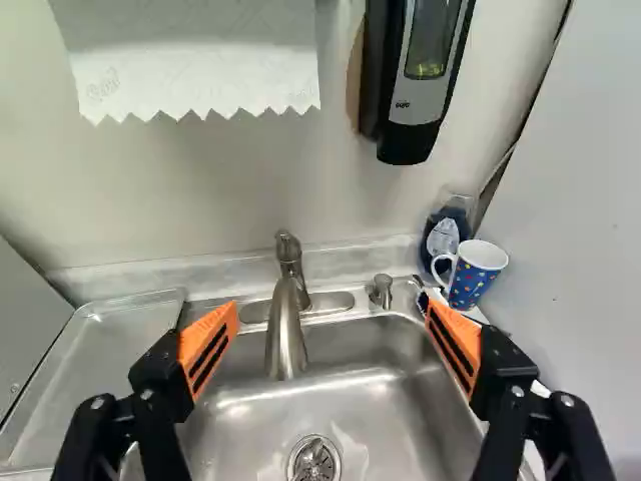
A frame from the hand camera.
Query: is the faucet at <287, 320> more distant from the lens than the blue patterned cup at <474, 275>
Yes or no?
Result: No.
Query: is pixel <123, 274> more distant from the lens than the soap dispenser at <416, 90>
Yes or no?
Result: Yes.
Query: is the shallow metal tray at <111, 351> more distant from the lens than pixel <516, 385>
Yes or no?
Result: Yes.
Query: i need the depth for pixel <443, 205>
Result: 504 mm.
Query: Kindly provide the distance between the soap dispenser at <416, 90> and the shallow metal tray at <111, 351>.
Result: 711 mm.
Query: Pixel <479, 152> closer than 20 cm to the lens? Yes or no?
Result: No.
